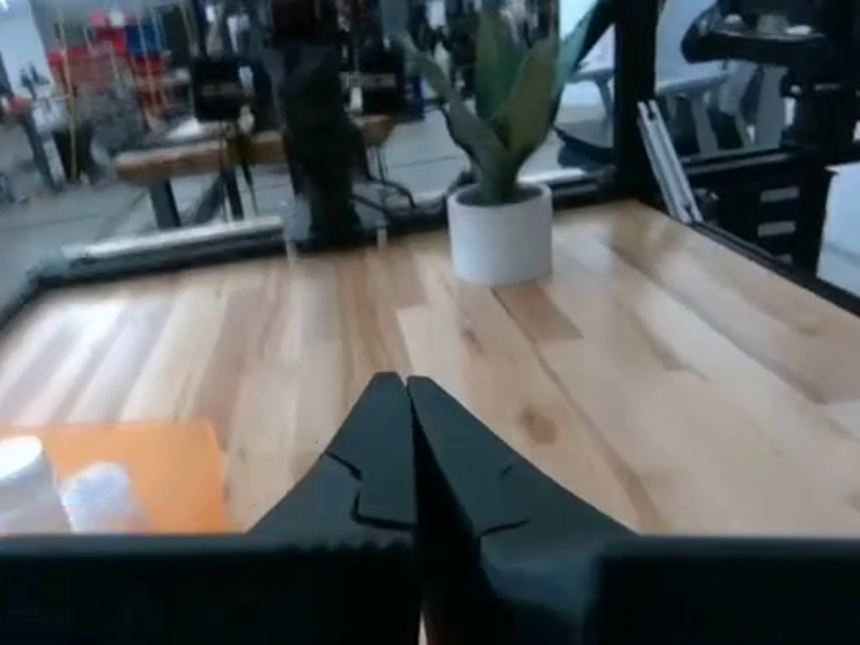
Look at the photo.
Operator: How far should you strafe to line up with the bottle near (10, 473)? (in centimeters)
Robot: left 18.2cm
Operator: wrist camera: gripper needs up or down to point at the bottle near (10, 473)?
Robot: down
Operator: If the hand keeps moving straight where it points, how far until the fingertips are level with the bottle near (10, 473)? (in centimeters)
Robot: 16.6cm
